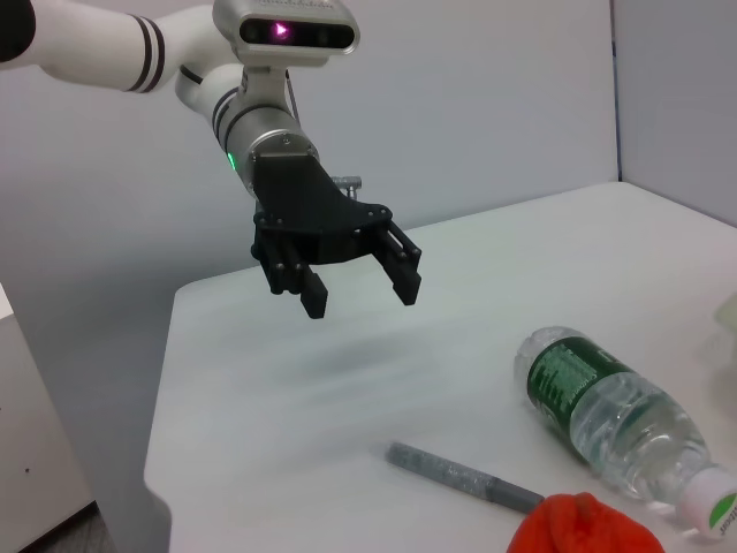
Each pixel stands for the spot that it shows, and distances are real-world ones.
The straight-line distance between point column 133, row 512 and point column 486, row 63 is 782 millimeters.
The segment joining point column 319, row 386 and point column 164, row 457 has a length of 132 millimeters.
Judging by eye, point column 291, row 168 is 459 millimeters from the camera.
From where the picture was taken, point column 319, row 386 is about 581 millimeters away.
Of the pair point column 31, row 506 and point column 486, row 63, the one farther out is point column 31, row 506.
